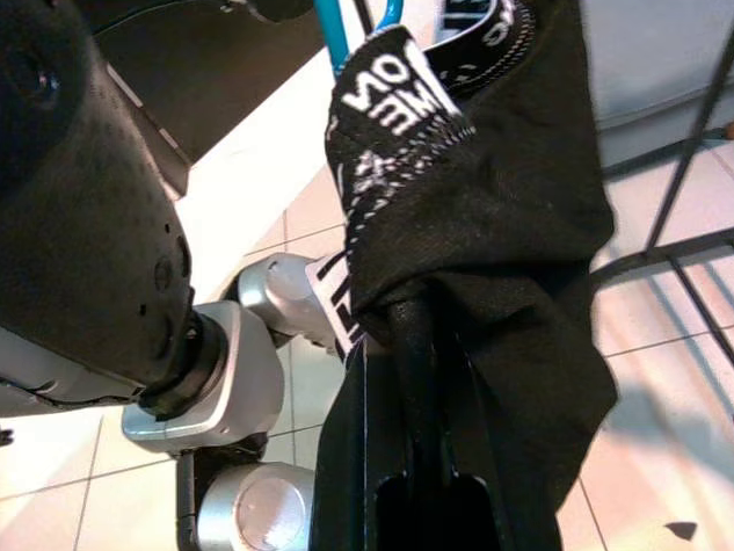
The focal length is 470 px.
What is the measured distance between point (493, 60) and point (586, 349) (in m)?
0.083

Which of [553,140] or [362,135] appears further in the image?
[553,140]

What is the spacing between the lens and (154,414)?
0.363 metres

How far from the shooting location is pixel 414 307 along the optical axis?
0.075 metres

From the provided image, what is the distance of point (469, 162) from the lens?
0.284 feet

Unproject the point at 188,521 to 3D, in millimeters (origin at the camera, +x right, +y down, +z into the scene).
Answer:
(-137, 189, 359)

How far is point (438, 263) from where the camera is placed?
77 millimetres

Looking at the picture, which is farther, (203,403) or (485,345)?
(203,403)

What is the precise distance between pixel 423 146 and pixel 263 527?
33.9cm

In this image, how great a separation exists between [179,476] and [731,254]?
1020 millimetres

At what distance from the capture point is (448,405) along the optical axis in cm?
7.3

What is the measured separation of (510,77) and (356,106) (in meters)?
0.062

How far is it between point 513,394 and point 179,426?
324 mm

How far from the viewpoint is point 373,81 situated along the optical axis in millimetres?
91

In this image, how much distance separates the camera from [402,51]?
0.307 feet

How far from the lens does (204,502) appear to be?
361mm

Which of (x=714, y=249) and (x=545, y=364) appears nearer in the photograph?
(x=545, y=364)

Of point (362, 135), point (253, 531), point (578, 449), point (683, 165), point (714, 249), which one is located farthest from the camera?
point (714, 249)

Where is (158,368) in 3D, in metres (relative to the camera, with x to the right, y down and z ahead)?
(-0.128, 0.057, 0.286)

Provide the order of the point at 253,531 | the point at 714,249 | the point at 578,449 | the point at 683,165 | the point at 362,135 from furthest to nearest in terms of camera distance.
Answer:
the point at 714,249 → the point at 683,165 → the point at 253,531 → the point at 578,449 → the point at 362,135

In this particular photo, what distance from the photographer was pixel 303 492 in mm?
351

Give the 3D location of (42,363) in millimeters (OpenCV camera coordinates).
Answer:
(-140, 38, 201)
